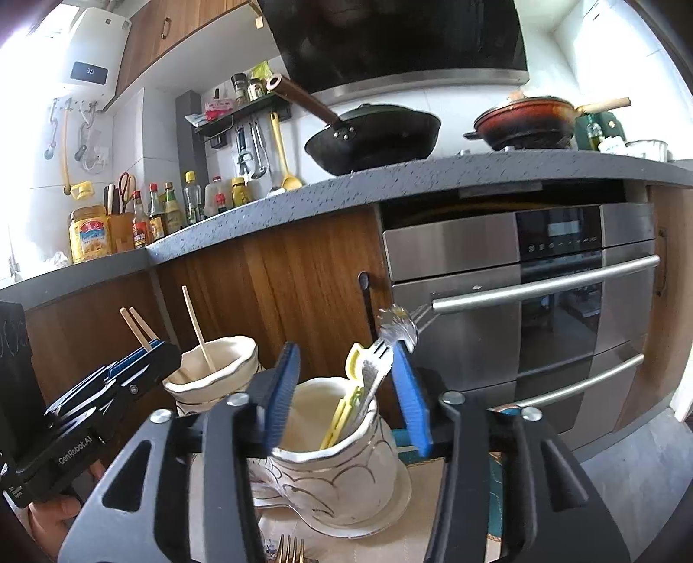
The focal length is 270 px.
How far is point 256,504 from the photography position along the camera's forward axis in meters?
0.164

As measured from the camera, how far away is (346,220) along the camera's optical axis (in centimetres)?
36.9

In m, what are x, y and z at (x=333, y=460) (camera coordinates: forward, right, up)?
(0.119, -0.005, -0.093)

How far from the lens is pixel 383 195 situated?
12.70 inches

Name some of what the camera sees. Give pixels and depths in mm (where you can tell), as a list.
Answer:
- chopstick holder (212, 368)
- gold fork (290, 550)
- table (422, 499): 161 mm
- silver fork (390, 346)
- black wok (373, 138): 502 mm
- red pot (529, 117): 408 mm

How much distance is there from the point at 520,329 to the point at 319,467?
379 mm

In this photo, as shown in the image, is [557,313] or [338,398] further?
[557,313]

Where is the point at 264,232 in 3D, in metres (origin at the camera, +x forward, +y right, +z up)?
(0.396, -0.121, 0.080)

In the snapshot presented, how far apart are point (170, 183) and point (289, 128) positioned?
0.492 metres

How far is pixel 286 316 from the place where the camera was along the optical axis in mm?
425

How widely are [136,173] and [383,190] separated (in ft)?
3.197

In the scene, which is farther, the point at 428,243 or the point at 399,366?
the point at 428,243

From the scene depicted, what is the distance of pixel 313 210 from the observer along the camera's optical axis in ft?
1.132

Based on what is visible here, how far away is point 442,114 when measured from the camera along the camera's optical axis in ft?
2.502

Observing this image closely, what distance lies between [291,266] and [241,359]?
0.814ft

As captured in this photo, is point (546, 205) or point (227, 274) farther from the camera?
point (227, 274)

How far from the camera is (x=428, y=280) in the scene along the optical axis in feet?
1.202

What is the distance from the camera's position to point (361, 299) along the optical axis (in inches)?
15.47
